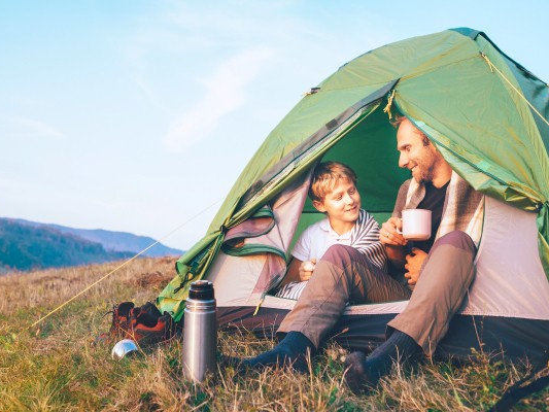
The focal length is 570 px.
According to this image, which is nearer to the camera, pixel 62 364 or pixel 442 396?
pixel 442 396

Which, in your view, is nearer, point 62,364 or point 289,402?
point 289,402

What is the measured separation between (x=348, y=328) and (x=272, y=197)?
0.98 metres

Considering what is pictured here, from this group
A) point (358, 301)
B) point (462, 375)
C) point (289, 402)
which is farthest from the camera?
point (358, 301)

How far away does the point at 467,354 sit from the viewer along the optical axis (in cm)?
284

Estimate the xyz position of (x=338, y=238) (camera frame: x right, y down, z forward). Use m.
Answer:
(0.42, 0.21, 3.75)

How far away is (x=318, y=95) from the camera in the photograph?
422 cm

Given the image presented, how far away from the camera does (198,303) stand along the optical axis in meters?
2.40

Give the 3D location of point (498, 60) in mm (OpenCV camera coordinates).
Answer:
(1453, -948, 3737)

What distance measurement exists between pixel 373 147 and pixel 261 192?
1.77m

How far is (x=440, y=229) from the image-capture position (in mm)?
3328

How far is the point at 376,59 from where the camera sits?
163 inches

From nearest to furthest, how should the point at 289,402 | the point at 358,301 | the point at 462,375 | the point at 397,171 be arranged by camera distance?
the point at 289,402 → the point at 462,375 → the point at 358,301 → the point at 397,171

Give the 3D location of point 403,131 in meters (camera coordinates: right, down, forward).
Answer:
(0.82, -0.48, 3.65)

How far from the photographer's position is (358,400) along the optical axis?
2.32 m

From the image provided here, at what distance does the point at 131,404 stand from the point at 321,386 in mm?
775

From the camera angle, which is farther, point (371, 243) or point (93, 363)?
point (371, 243)

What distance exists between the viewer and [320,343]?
2.99 meters

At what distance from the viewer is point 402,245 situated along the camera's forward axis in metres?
3.48

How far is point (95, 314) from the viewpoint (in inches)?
180

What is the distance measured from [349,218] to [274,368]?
142 centimetres

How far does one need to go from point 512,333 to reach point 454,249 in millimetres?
565

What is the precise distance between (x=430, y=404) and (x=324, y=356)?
76cm
